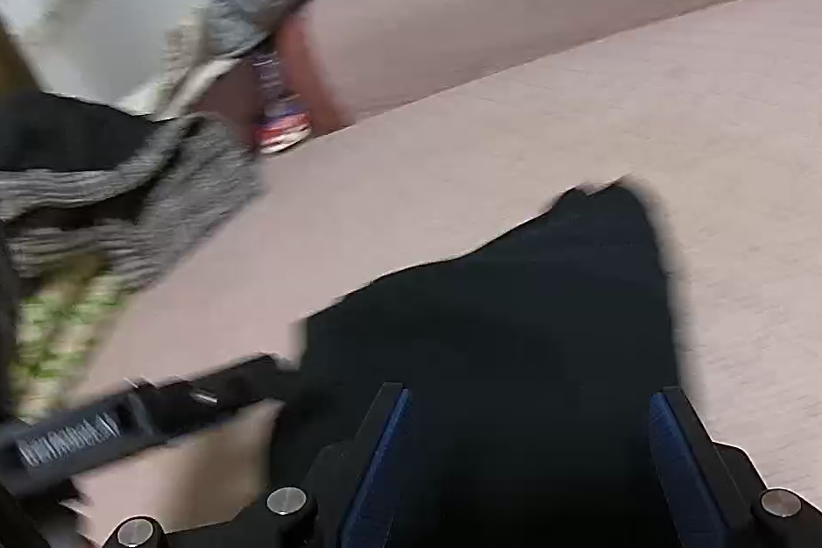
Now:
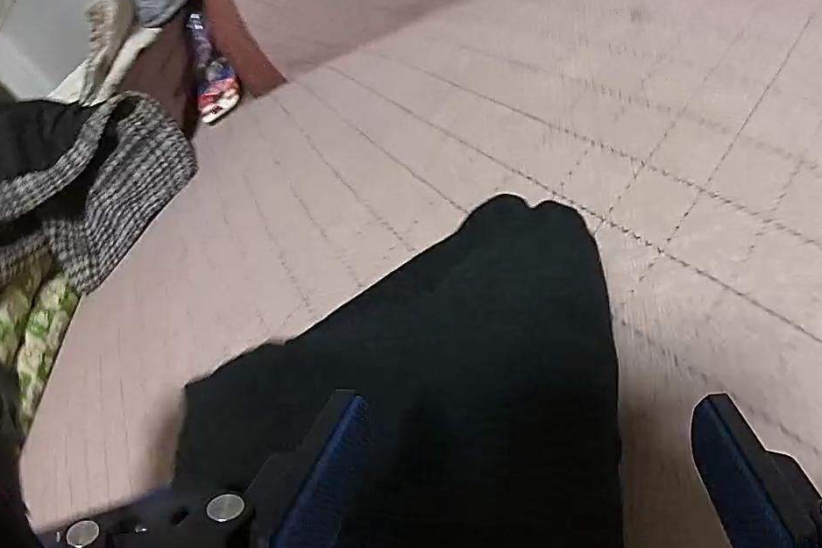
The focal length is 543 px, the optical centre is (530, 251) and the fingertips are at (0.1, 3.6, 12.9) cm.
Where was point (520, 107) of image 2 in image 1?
[571, 143]
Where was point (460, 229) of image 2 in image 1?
[536, 215]
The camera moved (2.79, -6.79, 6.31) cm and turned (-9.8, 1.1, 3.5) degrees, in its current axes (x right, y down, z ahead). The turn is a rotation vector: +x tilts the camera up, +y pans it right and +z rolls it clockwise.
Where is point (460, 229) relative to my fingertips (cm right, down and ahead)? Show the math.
In image 1: (536, 215)
Lens distortion: small
Corrected for the turn = (536, 215) rotated by (9.8, -1.1, -3.5) degrees = (520, 120)
Shift in y = 120 - 229 = -109 px
Pixels from centre = 120 - 251 = -131 px
Depth = (focal length · move down - pixels from centre · move ahead) / shift = (543 · (-6.79) - (-131) · 6.31) / (-109) = (-3686.97 - (-826.61)) / (-109) = -2860.36 / (-109) = 26.2 cm
Right of the camera = (x - centre x) · depth / focal length = (460 - 530) · 26.2 / 543 = -3.4 cm
Down from the camera = (y - centre y) · depth / focal length = (229 - 251) · 26.2 / 543 = -1.1 cm
From the fingertips = (right, down, depth) - fingertips = (-3.4, -1.1, 26.2) - (0.1, 3.6, 12.9) = (-3.5, -4.7, 13.3) cm
Would closing now pinch that exact spot? no
